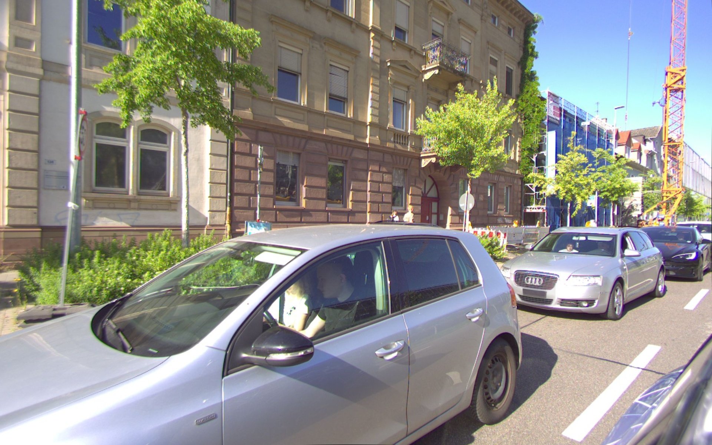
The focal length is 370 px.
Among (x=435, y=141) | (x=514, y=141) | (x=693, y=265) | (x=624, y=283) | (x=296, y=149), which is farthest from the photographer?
(x=514, y=141)

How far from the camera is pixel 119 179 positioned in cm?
1011

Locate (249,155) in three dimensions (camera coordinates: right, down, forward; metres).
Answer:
(-3.38, -1.99, 12.18)

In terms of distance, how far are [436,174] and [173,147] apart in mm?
13103

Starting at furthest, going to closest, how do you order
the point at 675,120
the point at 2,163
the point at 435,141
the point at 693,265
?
the point at 675,120
the point at 435,141
the point at 693,265
the point at 2,163

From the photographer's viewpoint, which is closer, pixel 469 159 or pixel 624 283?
pixel 624 283

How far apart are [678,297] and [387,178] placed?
35.4ft

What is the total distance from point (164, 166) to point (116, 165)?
119 cm

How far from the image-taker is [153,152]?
10625 millimetres

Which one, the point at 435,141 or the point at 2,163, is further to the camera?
the point at 435,141

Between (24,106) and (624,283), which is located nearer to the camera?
(624,283)

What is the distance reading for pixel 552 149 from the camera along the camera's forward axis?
24.3 meters

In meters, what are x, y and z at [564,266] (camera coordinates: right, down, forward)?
(3.37, 0.74, 5.82)

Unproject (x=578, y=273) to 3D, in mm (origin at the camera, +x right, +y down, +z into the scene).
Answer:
(3506, 822, 5689)

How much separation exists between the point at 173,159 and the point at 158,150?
468 mm

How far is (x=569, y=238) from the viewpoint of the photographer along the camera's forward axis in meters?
7.61

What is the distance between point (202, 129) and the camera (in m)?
11.3

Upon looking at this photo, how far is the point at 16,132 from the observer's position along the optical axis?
27.9 feet

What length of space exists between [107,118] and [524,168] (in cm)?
2395

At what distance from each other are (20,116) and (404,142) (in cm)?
1353

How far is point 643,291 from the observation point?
22.1 ft

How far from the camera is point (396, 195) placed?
18.1 m

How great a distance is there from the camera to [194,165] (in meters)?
11.2
